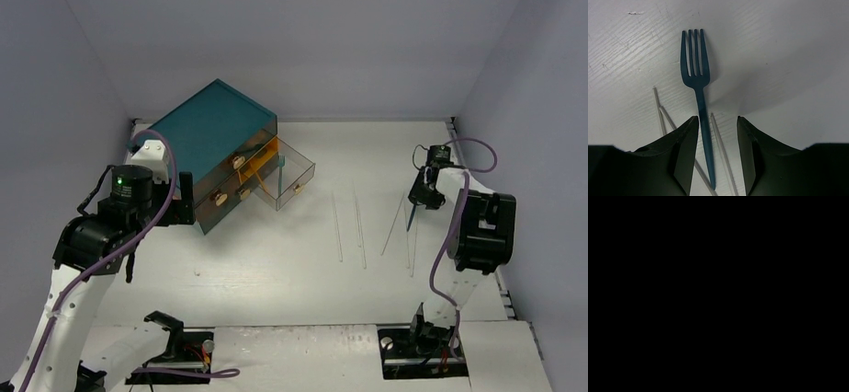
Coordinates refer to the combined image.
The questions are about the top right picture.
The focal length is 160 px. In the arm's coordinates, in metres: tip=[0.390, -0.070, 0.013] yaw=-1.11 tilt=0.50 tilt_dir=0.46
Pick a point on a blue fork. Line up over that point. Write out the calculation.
Blue fork: at (697, 81)
Spot straight below the gripper: (717, 115)
Error right in the image ≈ -0.017 m
Error up in the image ≈ 0.035 m
Image right, in the arm's axes = (cos(yaw), sin(yaw)) = (cos(-1.11), sin(-1.11)) = (0.445, -0.896)
Image up, in the arm's axes = (-sin(yaw), cos(yaw)) = (0.896, 0.445)
Move = error right * image right + error up * image up = -0.017 * (0.445, -0.896) + 0.035 * (0.896, 0.445) = (0.024, 0.031) m
Target = tip + move = (0.390, -0.070) + (0.024, 0.031) = (0.414, -0.039) m
Length of the move = sqrt(0.024^2 + 0.031^2) = 0.039 m
Lined up before moving (within 0.02 m)? 0.039 >= 0.02, so no
